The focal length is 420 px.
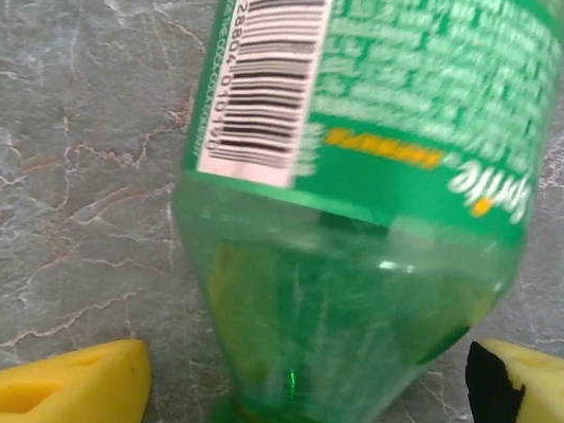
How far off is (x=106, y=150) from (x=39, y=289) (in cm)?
3.6

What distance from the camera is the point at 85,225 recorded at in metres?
0.10

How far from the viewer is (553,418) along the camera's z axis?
2.39 inches

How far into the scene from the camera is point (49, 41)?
0.340 ft

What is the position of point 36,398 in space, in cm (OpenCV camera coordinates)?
(-4.3, 3.2, 7.3)

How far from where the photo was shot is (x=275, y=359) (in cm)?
6.9

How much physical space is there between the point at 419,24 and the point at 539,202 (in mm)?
74

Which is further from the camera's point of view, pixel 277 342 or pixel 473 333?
pixel 473 333

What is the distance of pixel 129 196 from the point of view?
0.332 feet

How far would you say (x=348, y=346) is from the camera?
6.5cm

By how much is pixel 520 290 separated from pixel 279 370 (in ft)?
0.24

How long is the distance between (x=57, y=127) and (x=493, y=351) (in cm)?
10.9

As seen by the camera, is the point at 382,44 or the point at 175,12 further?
the point at 175,12

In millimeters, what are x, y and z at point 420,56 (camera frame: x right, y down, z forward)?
(21, -23, 62)

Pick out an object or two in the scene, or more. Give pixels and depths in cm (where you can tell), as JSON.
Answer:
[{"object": "green bottle", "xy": [364, 304], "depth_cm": 6.2}, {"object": "white barcode", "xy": [269, 60], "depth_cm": 6.7}, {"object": "green label", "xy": [438, 81]}, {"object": "brand Sprite", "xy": [496, 189]}]

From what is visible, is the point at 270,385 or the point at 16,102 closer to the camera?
the point at 270,385

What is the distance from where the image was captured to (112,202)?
0.10 metres

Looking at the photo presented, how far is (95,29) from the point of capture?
10.5 cm
